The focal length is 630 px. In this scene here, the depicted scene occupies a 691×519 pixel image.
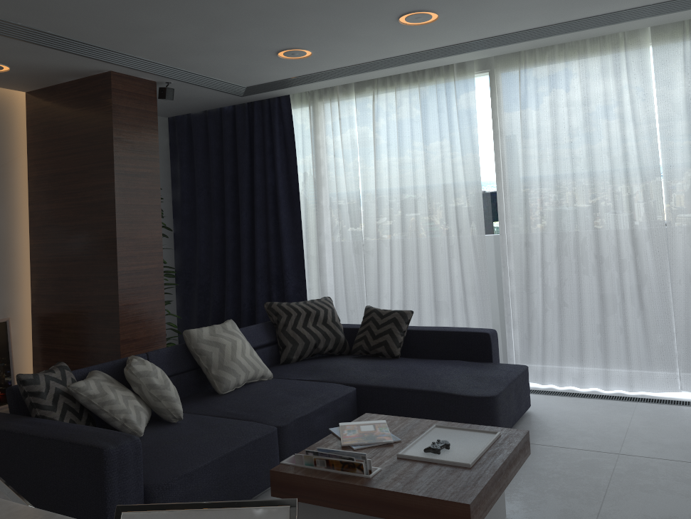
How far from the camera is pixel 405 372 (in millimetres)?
4096

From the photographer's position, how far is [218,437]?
304 centimetres

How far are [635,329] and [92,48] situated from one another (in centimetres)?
421

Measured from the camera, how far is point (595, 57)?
178 inches

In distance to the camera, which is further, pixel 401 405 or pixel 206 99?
pixel 206 99

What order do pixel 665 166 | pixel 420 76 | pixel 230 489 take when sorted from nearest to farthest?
pixel 230 489 → pixel 665 166 → pixel 420 76

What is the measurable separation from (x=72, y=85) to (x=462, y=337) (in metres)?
3.55

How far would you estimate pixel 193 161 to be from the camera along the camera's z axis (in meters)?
6.46

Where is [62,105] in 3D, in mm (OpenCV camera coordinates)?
(-2258, -1222, 4913)

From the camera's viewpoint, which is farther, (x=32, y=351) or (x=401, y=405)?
(x=32, y=351)

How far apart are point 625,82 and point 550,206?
103 centimetres

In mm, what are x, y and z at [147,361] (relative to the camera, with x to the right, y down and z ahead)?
(-1030, 526, 3336)

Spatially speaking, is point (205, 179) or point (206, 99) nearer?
point (206, 99)

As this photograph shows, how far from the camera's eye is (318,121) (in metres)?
5.74

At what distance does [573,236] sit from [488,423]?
5.77ft

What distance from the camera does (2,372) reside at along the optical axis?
16.7 ft

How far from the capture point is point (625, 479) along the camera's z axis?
10.2 ft

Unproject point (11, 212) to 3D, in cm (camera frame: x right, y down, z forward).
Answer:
(-276, -39, 517)

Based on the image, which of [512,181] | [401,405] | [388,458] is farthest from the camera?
[512,181]

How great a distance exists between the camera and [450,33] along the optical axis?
4158mm

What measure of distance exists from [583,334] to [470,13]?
2.45 meters

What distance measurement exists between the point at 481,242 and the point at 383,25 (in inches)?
77.1

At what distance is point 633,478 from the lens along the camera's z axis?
10.2 ft
